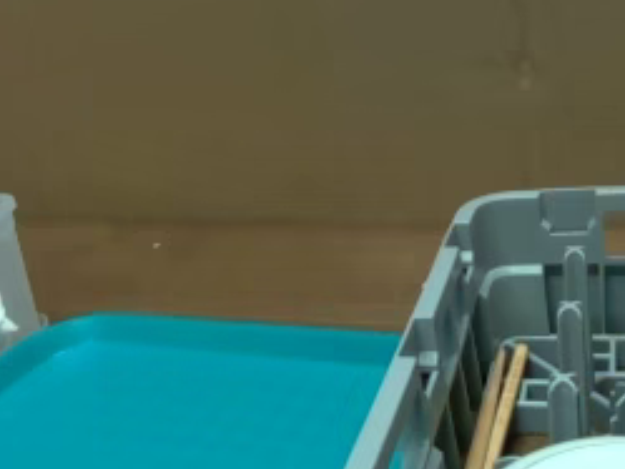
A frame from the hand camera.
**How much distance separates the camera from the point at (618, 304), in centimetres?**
About 42.7 centimetres.

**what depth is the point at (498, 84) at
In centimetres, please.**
About 58.9 centimetres.

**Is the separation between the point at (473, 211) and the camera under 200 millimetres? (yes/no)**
No.

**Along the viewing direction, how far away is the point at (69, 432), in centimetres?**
About 47.7 centimetres.

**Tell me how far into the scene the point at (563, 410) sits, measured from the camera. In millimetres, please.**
About 358 millimetres.

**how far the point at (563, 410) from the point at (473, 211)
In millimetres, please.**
About 112 millimetres.

